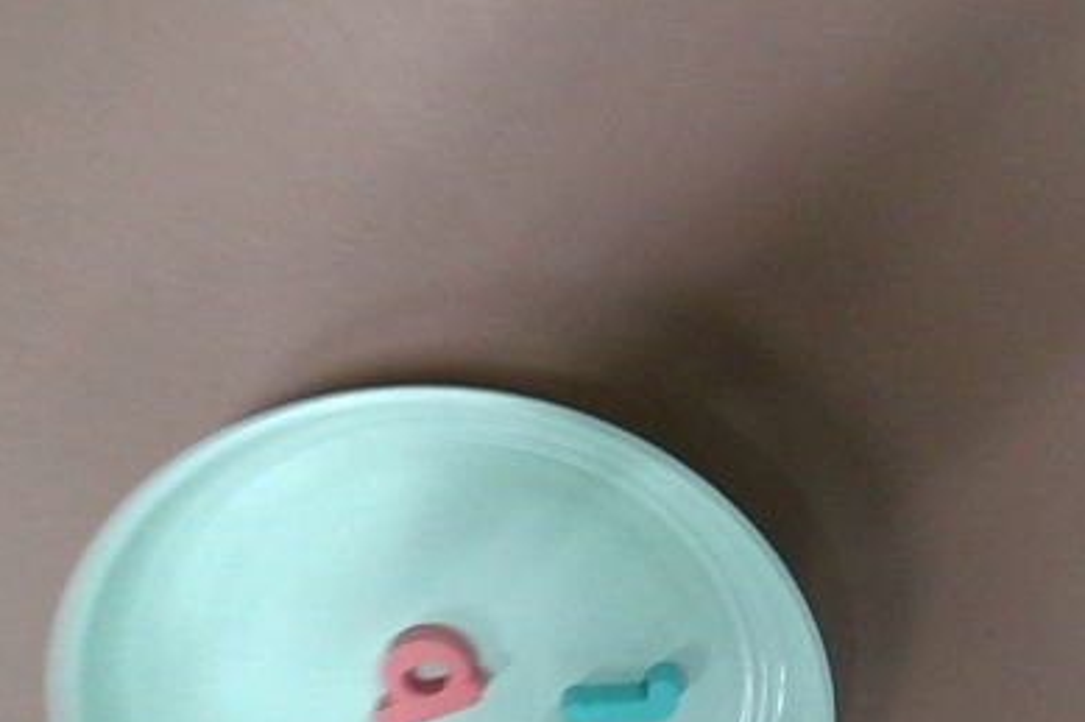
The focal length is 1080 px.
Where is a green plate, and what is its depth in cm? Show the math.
Location: (238, 603)
Edge pixels: (48, 703), (832, 703)
Apparent size = 832 - 48 = 784 px
Actual size ≈ 19.5 cm
Depth = focal length · actual size / apparent size = 1080 · 19.5 / 784 = 26.9 cm
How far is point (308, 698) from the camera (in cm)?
29.2
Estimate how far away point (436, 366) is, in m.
0.263
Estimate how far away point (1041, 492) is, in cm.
27.9
